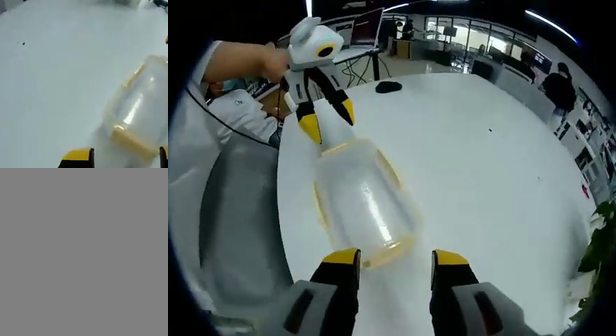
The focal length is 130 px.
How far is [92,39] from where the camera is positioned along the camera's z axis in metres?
0.36

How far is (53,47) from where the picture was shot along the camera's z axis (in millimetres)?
351

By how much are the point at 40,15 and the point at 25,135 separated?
508 millimetres

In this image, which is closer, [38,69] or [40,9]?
[38,69]

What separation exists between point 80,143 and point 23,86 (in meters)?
0.18

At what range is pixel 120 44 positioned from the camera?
350 mm

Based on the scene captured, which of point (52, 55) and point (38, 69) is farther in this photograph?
point (52, 55)

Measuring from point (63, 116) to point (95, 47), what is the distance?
0.20 meters

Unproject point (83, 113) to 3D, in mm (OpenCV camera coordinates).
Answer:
(-3, 54, 233)

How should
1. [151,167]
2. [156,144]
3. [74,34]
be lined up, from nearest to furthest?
[151,167]
[156,144]
[74,34]

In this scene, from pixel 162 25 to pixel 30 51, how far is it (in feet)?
1.74

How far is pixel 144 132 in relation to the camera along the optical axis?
0.655 ft

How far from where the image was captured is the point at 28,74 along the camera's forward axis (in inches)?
11.71

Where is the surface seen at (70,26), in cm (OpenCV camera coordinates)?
(-6.0, -20.1, 42.2)

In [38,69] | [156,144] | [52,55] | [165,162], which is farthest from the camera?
[52,55]

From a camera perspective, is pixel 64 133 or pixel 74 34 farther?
pixel 74 34

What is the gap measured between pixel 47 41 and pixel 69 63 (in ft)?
0.43

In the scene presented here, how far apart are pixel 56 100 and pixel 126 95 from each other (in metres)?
0.14

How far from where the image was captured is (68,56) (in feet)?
1.07

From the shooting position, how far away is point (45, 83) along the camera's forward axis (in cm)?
27.9

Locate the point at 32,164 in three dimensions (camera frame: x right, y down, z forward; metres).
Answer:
(-0.105, 0.133, 0.181)

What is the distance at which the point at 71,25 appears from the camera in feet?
1.39

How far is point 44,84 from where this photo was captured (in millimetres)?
277
